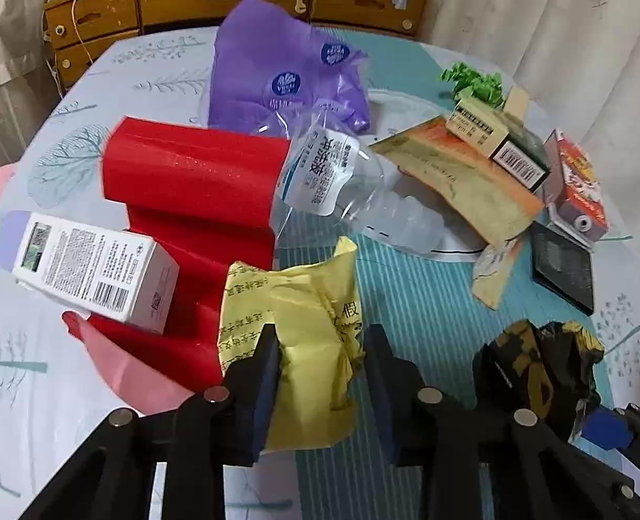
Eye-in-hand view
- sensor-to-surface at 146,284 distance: 11 cm
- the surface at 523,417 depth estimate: 6 cm
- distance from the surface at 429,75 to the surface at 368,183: 27 cm
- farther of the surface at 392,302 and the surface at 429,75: The surface at 429,75
